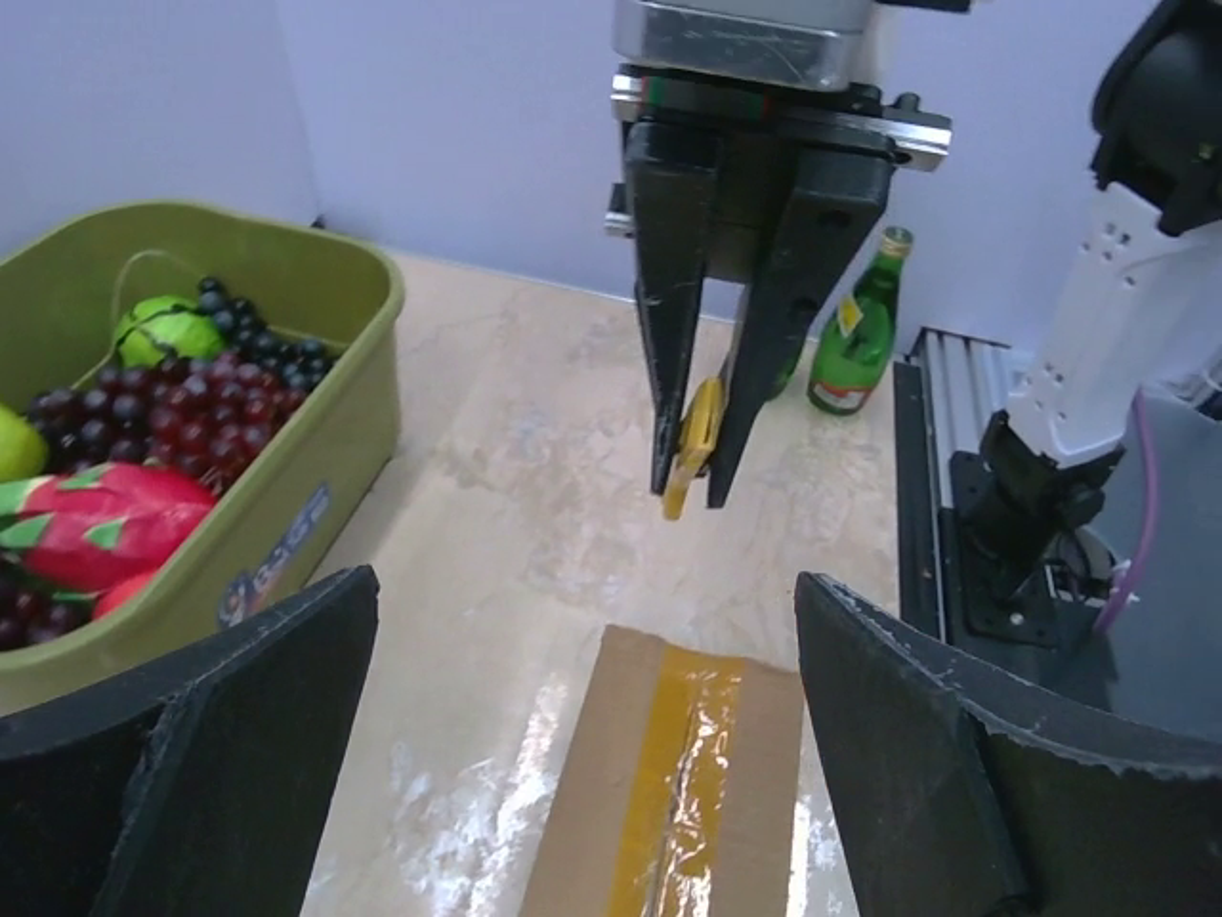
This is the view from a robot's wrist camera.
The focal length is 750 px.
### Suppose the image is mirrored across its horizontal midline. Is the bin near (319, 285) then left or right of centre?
left

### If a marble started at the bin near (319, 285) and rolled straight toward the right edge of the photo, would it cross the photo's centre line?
yes

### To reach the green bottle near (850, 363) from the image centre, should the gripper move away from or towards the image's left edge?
away from

